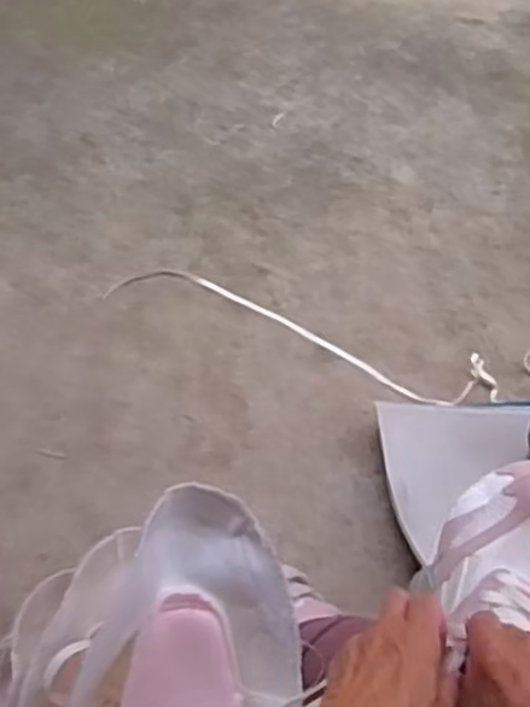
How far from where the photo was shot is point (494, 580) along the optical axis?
0.557m

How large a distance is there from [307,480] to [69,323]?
0.444m

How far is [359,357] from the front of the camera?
1.133 metres

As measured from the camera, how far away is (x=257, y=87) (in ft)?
4.944

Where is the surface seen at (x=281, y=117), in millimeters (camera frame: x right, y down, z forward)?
(32, -431, 1457)

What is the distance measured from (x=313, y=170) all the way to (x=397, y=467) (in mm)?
599

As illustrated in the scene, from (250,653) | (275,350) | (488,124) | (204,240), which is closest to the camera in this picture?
(250,653)

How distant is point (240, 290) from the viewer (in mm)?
1221

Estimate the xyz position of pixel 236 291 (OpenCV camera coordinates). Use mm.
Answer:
(-43, -95, 1220)

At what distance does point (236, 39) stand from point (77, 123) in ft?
1.232

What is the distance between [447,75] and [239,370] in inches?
30.29

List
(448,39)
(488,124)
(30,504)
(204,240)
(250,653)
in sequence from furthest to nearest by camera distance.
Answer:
(448,39) → (488,124) → (204,240) → (30,504) → (250,653)

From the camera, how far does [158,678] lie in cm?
53.3

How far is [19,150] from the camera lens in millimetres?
1417

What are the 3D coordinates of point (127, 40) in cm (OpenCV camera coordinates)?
(-27.1, -62.2, 160.4)

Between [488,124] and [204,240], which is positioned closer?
[204,240]

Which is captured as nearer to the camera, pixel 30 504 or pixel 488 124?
pixel 30 504

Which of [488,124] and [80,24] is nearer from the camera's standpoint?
[488,124]

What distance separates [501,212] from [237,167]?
45.3 cm

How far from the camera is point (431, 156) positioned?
1379mm

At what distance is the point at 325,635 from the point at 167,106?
1119mm

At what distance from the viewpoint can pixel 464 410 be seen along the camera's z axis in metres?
1.013

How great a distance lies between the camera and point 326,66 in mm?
1533
